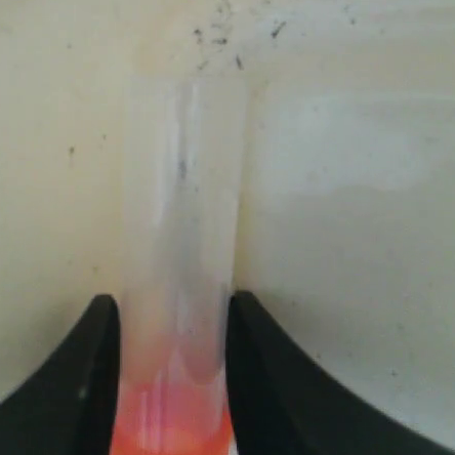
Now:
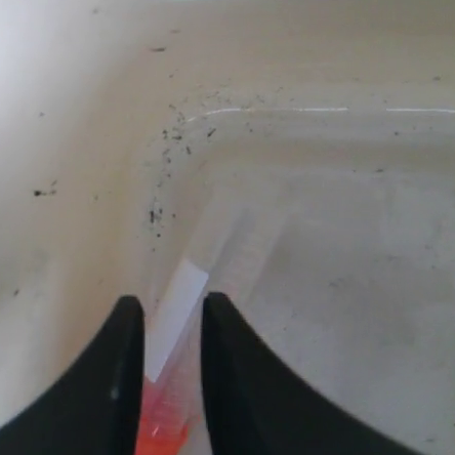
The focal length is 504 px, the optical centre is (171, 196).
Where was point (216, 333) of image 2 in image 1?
on the gripper
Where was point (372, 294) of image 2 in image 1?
out of view
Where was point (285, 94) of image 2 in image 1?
out of view
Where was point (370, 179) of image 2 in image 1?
out of view
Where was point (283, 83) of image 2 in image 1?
out of view
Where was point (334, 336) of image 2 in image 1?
[447, 370]
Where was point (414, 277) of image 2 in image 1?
out of view
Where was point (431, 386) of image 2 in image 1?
out of view
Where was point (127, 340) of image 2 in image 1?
on the gripper
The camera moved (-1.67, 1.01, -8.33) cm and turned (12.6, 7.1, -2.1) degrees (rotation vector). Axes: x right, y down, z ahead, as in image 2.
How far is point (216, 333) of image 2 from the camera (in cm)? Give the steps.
In image 1: it moves with the camera, so can't triangulate
Depth ≈ 9.7 cm
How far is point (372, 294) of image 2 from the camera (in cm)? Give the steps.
In image 1: out of view, so can't triangulate
Depth ≈ 18.1 cm
